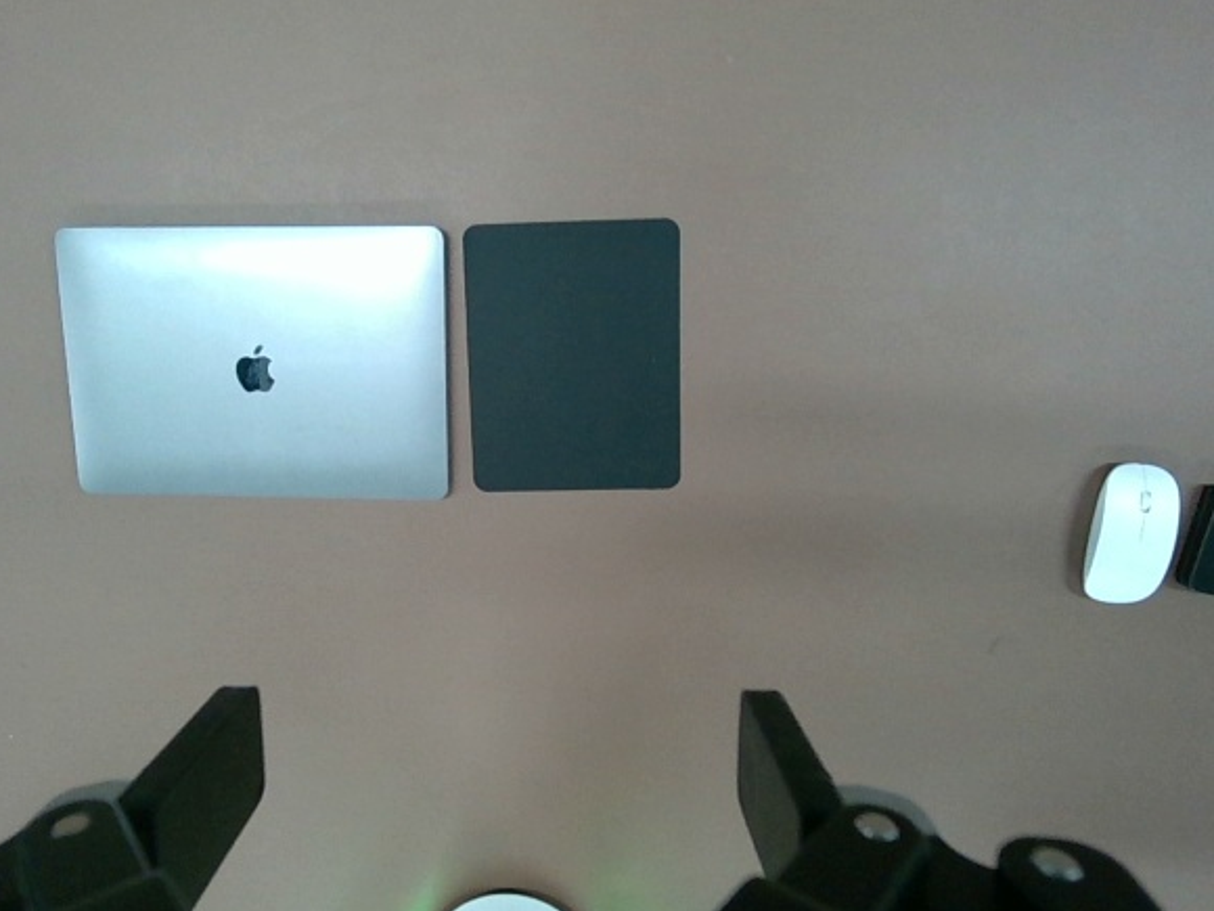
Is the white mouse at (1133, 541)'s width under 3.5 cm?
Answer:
no
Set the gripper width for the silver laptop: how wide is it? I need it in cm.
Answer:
20.9 cm
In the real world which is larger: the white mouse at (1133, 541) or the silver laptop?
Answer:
the silver laptop
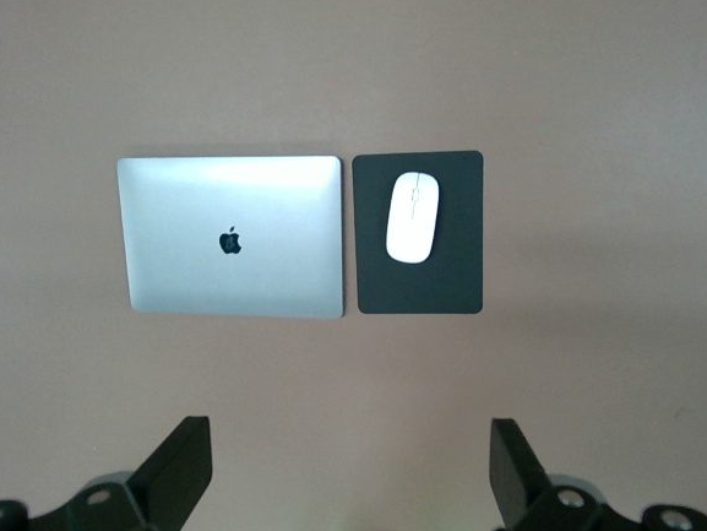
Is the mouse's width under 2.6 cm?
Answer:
no
